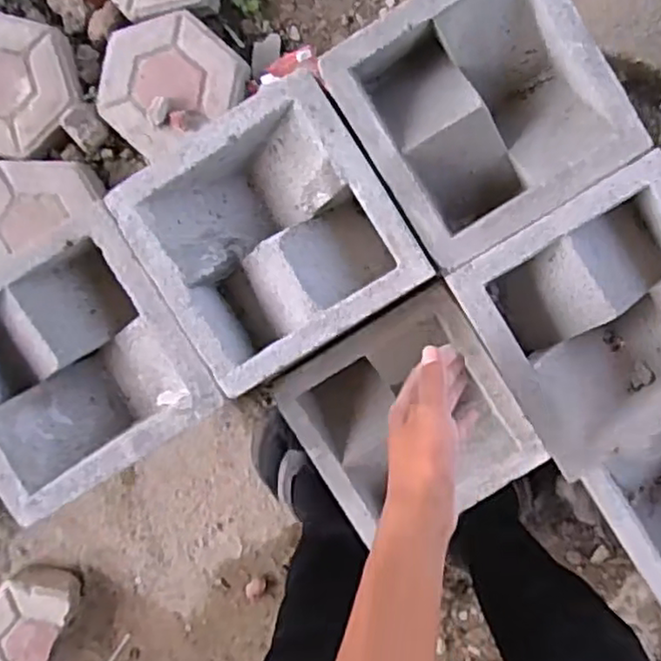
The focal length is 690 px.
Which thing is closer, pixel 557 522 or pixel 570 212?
pixel 570 212

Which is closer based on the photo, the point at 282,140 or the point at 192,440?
the point at 282,140

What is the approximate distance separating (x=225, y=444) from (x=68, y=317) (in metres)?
0.524

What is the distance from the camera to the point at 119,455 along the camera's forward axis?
1.974ft

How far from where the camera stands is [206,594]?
1.144m

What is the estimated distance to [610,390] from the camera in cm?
58.3

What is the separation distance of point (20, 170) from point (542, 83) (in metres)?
0.805

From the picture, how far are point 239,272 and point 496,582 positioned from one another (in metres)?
0.507

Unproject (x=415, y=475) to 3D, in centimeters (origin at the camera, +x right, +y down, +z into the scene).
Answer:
(5.7, 9.5, 45.3)

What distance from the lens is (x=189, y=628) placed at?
115.4cm

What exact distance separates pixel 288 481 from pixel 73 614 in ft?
1.377

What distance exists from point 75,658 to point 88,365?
737 mm

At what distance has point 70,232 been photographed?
590 millimetres

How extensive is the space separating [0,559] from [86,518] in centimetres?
15.1

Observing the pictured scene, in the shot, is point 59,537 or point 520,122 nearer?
point 520,122

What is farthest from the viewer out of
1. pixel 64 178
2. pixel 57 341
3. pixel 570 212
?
pixel 64 178

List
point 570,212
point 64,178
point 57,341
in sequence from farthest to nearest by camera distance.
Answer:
1. point 64,178
2. point 57,341
3. point 570,212

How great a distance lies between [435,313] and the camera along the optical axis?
2.100 ft

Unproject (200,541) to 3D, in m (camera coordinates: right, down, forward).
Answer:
(-0.197, 0.328, 1.132)

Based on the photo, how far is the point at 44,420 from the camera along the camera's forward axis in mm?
632

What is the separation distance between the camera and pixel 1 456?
0.604 m

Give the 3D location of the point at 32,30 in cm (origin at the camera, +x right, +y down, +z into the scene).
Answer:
(-43.1, -44.2, 105.2)

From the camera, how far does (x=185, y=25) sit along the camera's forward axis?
101.0 centimetres
